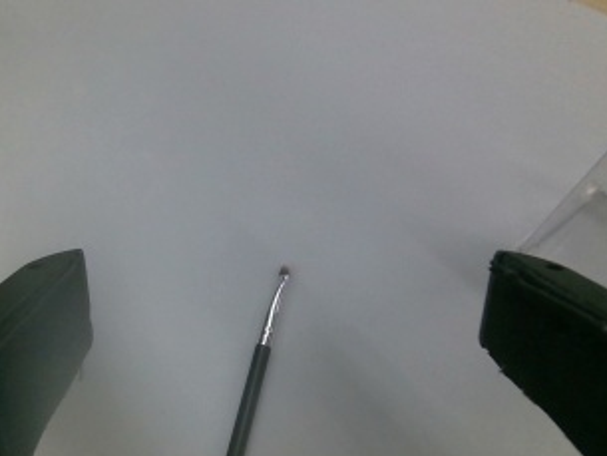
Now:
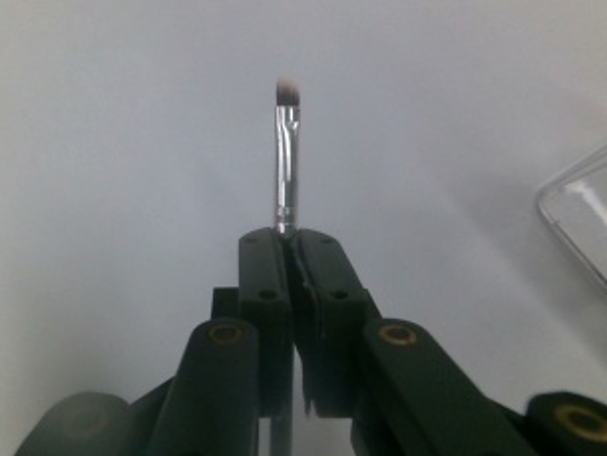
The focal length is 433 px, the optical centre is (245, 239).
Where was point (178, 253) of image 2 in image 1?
[181, 322]
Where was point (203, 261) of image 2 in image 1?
[207, 328]
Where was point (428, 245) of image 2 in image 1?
[426, 304]
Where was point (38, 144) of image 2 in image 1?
[54, 229]
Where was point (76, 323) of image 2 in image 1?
[75, 396]
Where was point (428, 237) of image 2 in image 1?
[425, 296]
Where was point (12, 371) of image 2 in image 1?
hidden
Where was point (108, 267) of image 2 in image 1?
[112, 338]
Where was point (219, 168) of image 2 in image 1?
[221, 243]
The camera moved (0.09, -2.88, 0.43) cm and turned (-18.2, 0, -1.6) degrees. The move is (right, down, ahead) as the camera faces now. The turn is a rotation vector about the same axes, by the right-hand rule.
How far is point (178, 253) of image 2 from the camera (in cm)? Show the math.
In image 1: (181, 322)
Lens distortion: small
With the camera's turn undone = (181, 322) rotated by (18.2, 0, 1.6) degrees = (181, 181)
Disparity in y = 181 − 253 = -72 px
Pixels from centre = 181 − 239 = -58 px
Depth = (focal length × move down − pixels from centre × move ahead) ÷ disparity = (433 × (-2.88) − (-58) × 0.43) ÷ (-72) = (-1247.04 − (-24.94)) ÷ (-72) = -1222.1 ÷ (-72) = 17.0 cm
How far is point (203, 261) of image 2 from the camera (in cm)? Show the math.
In image 1: (207, 328)
Lens distortion: small
With the camera's turn undone = (207, 328) rotated by (18.2, 0, 1.6) degrees = (207, 188)
Disparity in y = 188 − 261 = -73 px
Pixels from centre = 188 − 239 = -51 px
Depth = (focal length × move down − pixels from centre × move ahead) ÷ disparity = (433 × (-2.88) − (-51) × 0.43) ÷ (-73) = (-1247.04 − (-21.93)) ÷ (-73) = -1225.11 ÷ (-73) = 16.8 cm
